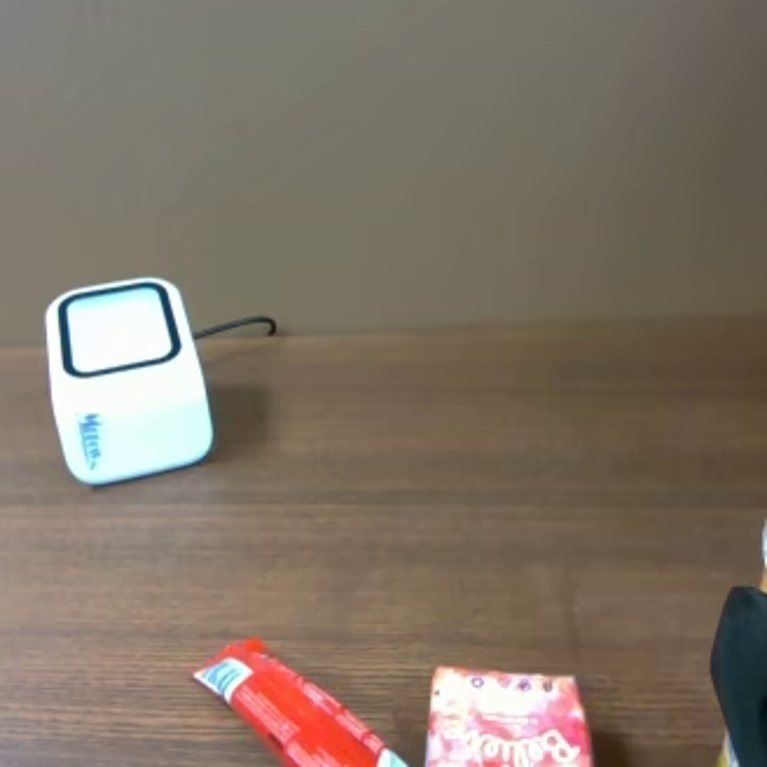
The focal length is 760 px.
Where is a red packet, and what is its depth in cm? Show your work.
Position in the image: (503, 716)
Endpoints: (431, 716), (583, 716)
Span in the image = 583 - 431 = 152 px
Physical span ≈ 5.3 cm
Depth = focal length × physical span / span in the image = 760 × 5.3 / 152 = 26.5 cm
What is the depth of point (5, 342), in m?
0.67
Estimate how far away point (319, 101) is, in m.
0.57
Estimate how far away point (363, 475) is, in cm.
45.0
